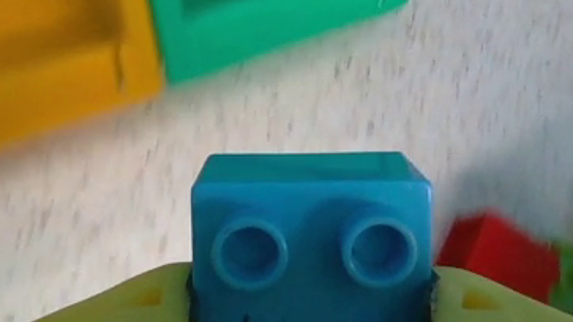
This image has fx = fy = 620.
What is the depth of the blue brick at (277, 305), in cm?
8.1
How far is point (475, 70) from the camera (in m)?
0.32
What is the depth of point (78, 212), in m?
0.25
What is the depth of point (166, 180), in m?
0.26
